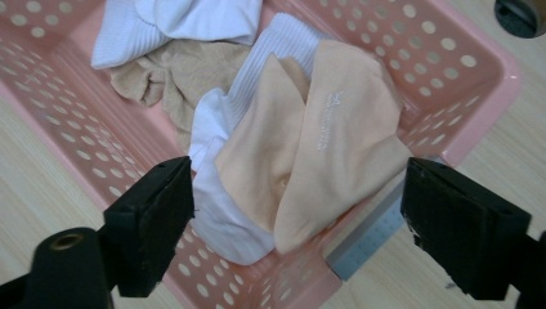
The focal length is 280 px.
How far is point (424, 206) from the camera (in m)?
0.08
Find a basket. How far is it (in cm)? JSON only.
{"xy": [108, 137], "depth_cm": 21.5}
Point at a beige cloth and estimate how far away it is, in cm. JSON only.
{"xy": [352, 153], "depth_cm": 17.8}
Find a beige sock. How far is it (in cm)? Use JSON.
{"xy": [255, 159], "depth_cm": 18.5}
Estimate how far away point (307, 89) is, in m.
0.21
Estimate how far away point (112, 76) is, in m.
0.23
